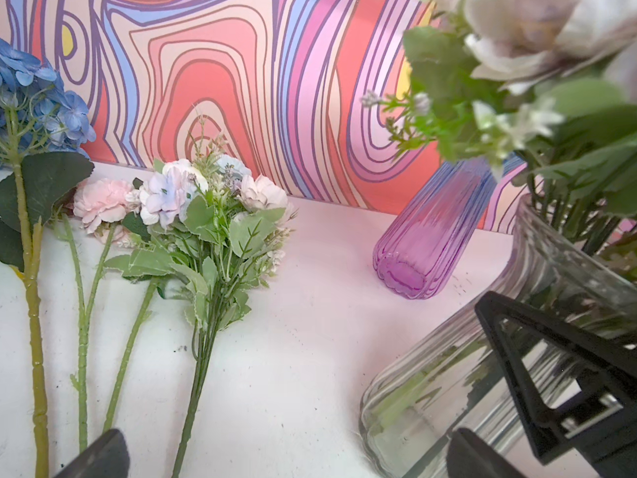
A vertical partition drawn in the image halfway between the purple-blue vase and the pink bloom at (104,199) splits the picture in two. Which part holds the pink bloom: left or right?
left

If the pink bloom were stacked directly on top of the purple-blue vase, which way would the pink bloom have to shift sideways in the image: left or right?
right

